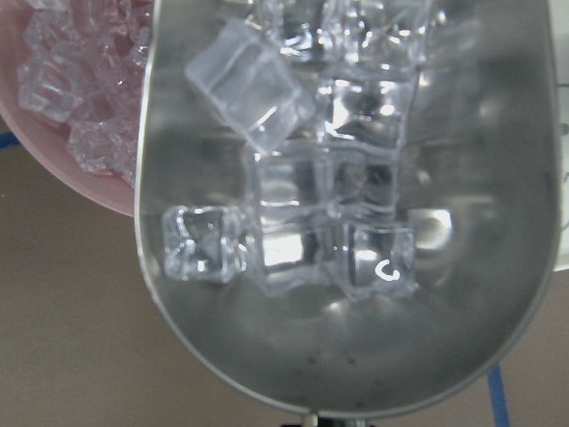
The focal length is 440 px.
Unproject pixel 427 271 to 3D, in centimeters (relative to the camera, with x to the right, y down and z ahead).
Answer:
(5.4, 2.2, 16.6)

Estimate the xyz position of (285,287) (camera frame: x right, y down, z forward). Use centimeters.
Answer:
(0.0, 2.6, 15.8)

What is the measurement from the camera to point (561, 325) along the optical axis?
11.87 inches

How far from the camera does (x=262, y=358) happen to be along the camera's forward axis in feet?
0.45

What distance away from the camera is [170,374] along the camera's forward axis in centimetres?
30.6

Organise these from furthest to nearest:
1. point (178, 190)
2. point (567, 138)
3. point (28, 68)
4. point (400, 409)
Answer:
1. point (567, 138)
2. point (28, 68)
3. point (178, 190)
4. point (400, 409)

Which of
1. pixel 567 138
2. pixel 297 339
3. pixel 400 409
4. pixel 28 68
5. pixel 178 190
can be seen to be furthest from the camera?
pixel 567 138

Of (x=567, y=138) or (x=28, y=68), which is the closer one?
(x=28, y=68)

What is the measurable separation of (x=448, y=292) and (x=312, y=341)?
0.06 m

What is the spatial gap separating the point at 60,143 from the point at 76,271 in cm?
11.2

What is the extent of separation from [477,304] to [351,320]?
4.8 centimetres

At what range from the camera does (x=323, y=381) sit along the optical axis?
0.13 metres

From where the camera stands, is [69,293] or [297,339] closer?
[297,339]

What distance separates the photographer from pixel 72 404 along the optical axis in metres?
0.31

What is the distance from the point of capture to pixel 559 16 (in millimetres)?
281

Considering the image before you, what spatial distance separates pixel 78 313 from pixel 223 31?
218 mm

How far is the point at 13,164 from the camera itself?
29.2cm

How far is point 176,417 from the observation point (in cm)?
30.9

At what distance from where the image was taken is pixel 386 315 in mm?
153

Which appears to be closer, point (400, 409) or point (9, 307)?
point (400, 409)

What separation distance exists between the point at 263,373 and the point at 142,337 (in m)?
0.20

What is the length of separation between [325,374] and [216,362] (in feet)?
0.11

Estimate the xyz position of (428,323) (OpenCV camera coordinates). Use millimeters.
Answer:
(49, 38, 152)
